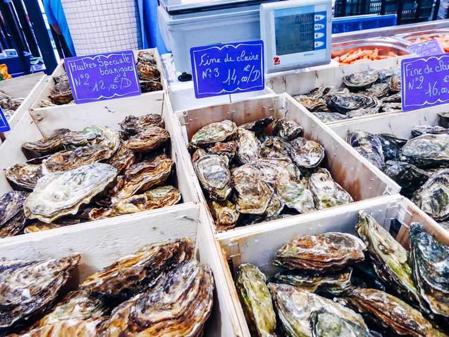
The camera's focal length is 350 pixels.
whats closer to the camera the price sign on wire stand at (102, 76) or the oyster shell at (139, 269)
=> I'd say the oyster shell.
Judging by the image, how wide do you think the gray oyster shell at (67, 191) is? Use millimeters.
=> My estimate is 58 mm.
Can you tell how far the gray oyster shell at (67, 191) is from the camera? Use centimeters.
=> Around 46.4 cm.
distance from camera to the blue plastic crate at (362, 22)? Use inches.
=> Close to 50.7 in.
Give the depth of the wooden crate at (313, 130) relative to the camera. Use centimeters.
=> It's 58.5 cm away.
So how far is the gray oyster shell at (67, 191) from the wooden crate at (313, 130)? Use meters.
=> Best guess: 0.389 m.
